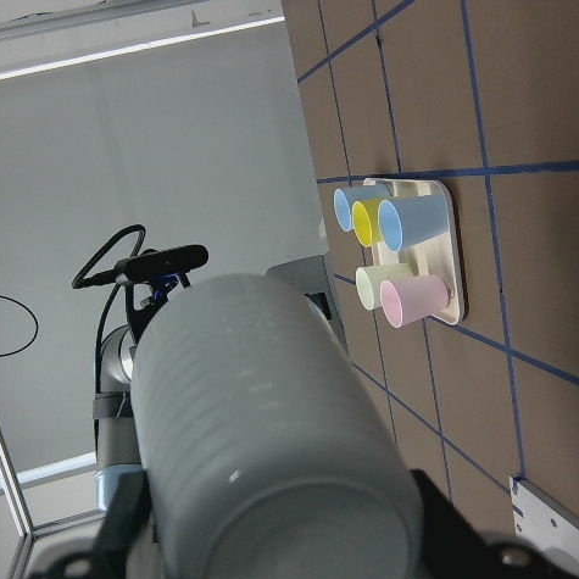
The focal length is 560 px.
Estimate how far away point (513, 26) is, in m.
0.579
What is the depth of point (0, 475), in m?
1.323
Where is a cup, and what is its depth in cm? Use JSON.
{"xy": [408, 299], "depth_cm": 84.9}
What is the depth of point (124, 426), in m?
0.562
